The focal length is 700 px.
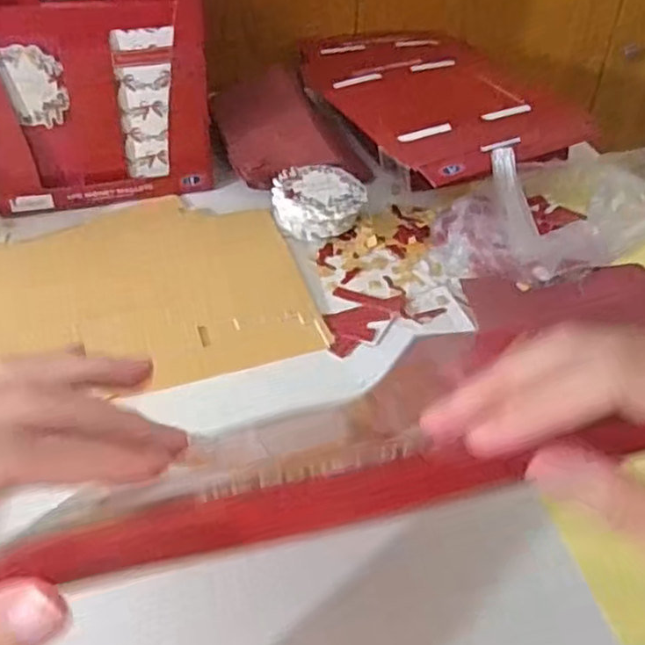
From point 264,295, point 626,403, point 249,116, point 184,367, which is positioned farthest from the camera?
point 249,116

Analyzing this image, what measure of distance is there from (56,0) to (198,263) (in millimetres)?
238

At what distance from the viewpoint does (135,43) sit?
578 mm

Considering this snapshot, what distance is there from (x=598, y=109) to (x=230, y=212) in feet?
2.263

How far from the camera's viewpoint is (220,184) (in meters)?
0.708

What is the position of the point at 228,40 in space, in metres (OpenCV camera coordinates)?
(-0.113, -0.338, 0.825)

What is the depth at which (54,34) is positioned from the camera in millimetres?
565

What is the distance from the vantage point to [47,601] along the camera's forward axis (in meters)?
0.157

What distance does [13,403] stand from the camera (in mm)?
199

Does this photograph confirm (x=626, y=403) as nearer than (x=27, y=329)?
Yes

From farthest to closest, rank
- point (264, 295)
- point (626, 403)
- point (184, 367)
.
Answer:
1. point (264, 295)
2. point (184, 367)
3. point (626, 403)

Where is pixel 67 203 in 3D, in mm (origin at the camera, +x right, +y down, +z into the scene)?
(-243, -114, 664)

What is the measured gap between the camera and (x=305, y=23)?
0.851m

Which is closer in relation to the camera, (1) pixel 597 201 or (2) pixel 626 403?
(2) pixel 626 403

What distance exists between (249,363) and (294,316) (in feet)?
0.199

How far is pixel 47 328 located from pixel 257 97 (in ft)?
1.134

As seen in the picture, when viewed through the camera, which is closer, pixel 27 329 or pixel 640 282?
pixel 27 329

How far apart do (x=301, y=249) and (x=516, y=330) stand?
214 mm

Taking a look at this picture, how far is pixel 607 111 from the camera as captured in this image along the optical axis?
106.7 centimetres

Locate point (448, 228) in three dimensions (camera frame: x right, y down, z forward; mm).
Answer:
(118, -88, 645)

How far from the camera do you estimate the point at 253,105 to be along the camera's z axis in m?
0.733

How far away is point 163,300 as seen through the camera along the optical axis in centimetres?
58.4

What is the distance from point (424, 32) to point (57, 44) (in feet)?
1.640
